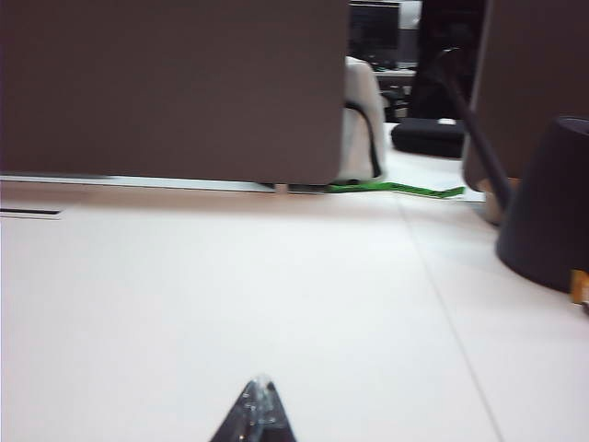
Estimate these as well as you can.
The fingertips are 17.6 centimeters off the tabletop.
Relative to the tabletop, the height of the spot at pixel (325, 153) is 7.7 centimeters.
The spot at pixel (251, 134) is 10.3 centimeters above the tabletop.
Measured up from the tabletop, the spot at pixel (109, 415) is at 0.0 centimeters.
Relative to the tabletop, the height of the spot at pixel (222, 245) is 0.0 centimeters.
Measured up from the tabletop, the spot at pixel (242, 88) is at 17.4 centimeters.
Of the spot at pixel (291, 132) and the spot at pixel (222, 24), the spot at pixel (222, 24) is higher.
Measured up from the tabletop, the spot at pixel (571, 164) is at 13.4 centimeters.
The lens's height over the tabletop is 24.8 centimeters.
